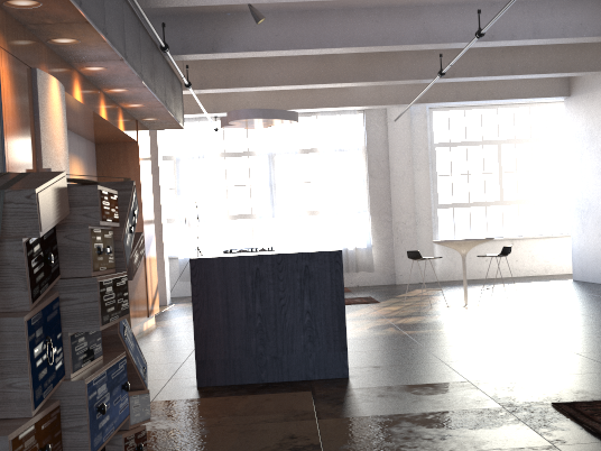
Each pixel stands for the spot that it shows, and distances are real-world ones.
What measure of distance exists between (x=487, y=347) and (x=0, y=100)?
5341mm

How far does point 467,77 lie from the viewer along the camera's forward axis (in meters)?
15.7

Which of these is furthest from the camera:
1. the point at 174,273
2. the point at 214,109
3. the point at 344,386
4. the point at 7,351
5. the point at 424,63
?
the point at 174,273

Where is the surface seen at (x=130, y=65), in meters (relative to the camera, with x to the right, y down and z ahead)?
(-1.55, -1.45, 9.19)

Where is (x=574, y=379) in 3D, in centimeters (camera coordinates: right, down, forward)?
(187, 105, 665)

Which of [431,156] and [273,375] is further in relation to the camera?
[431,156]

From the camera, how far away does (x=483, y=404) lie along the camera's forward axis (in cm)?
592

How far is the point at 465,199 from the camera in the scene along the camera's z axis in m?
21.5

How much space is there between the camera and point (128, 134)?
39.9 feet

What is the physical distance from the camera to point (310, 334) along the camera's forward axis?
293 inches

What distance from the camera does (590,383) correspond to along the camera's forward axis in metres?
6.47

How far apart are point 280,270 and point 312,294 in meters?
0.29

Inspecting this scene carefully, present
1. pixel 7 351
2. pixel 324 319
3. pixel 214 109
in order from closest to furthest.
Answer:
pixel 7 351 → pixel 324 319 → pixel 214 109

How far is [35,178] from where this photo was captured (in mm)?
2633

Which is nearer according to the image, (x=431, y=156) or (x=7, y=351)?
(x=7, y=351)

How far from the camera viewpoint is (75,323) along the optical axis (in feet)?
9.13

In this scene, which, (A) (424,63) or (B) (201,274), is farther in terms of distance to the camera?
(A) (424,63)

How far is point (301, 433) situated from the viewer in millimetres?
5370

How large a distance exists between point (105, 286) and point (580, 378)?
4605 millimetres

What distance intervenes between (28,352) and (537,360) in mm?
5930

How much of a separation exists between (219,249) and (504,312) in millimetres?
9583

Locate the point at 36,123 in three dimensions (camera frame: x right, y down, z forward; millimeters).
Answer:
(-1959, -751, 7505)

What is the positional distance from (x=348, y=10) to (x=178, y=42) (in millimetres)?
2181
